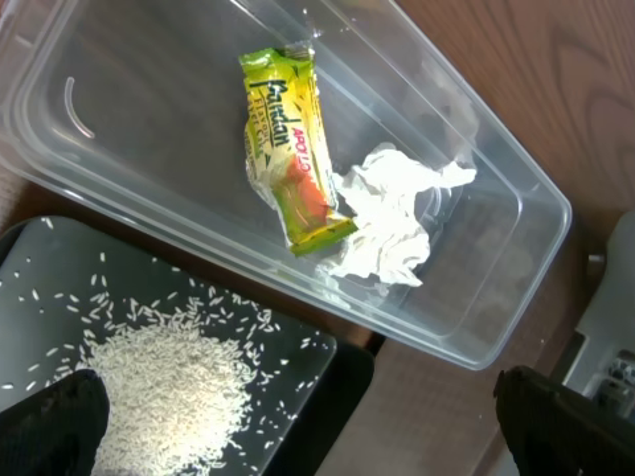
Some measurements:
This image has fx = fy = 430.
<question>From this vantage point, how far off is the snack wrapper near x=290, y=171? Give it in inches.</question>
<answer>10.7</answer>
<question>From this vantage point, how far off is the black tray near x=44, y=259? Give it in inches.</question>
<answer>9.3</answer>
<question>Where's the black tray near x=44, y=259 relative to the claw, left or right?</question>
<answer>left</answer>
